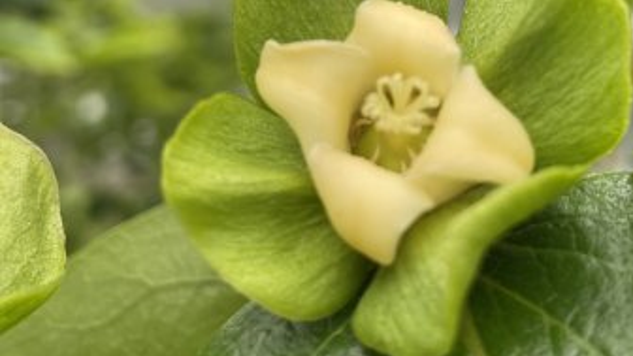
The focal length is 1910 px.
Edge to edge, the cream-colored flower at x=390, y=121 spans 22mm.
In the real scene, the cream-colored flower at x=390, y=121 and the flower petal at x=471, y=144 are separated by 12mm, point to point.
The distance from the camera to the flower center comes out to 151mm.
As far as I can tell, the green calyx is 151mm from the camera.
